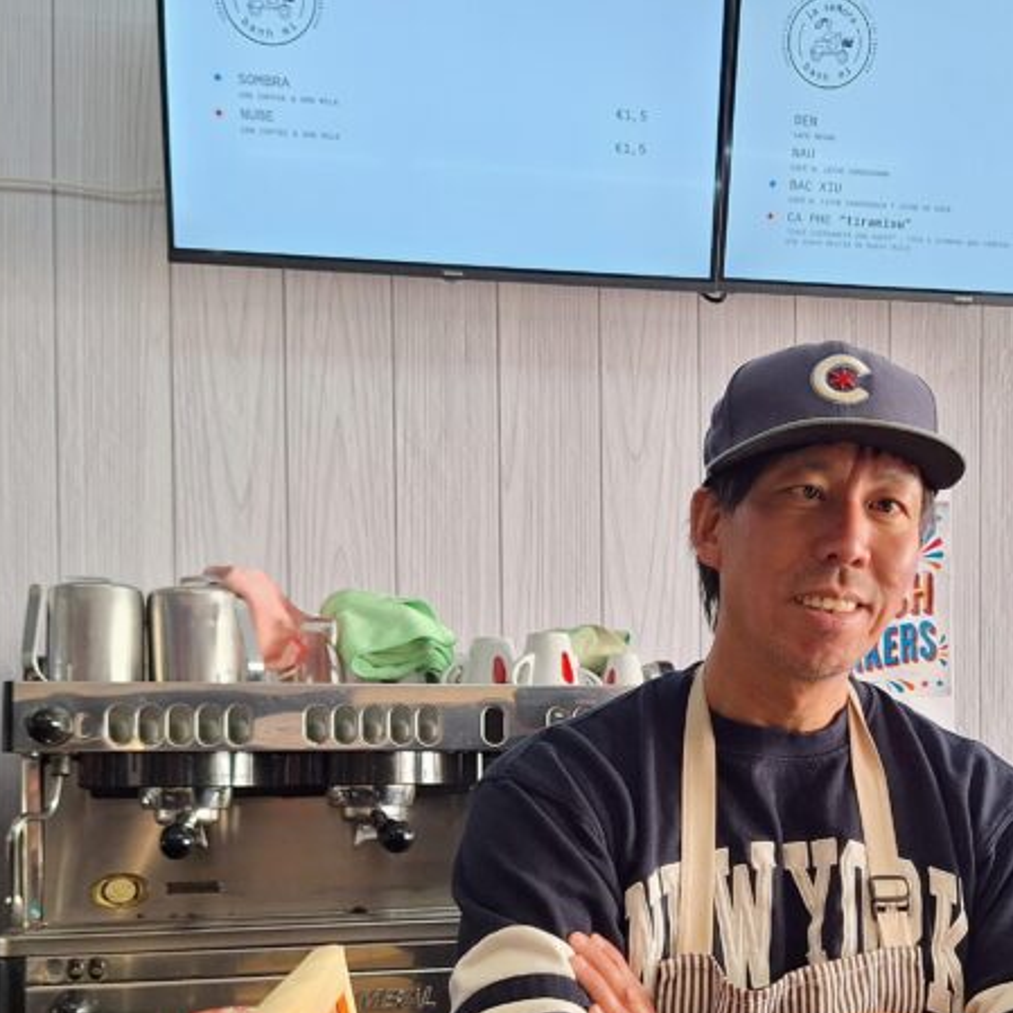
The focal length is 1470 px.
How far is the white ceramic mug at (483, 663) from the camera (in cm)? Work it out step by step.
Edge pixels: (451, 680), (515, 680)
Real size ≈ 10.6 cm
Apparent size = 515 - 451 = 64 px
Distance = focal length * real size / apparent size = 1470 * 10.6 / 64 = 243.5 cm
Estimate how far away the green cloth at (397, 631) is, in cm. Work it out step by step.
Edge pixels: (333, 637), (456, 637)
Real size ≈ 19.7 cm
Apparent size = 456 - 333 = 123 px
Distance = focal length * real size / apparent size = 1470 * 19.7 / 123 = 235.4 cm
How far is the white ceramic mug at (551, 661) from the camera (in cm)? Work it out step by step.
Edge pixels: (514, 679), (599, 680)
Real size ≈ 13.8 cm
Apparent size = sqrt((599 - 514)^2 + (680 - 679)^2) = 85 px
Distance = focal length * real size / apparent size = 1470 * 13.8 / 85 = 238.7 cm
